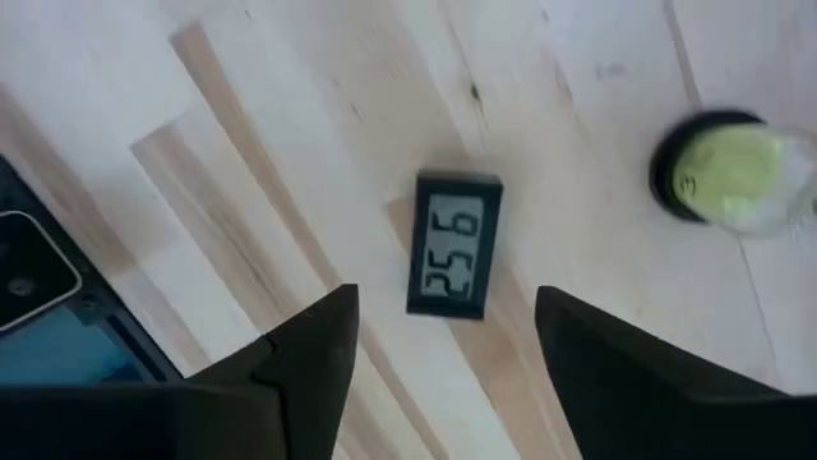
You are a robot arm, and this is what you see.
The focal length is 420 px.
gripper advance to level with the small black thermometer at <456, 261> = 6.5 cm
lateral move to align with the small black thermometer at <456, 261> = right 0.9 cm
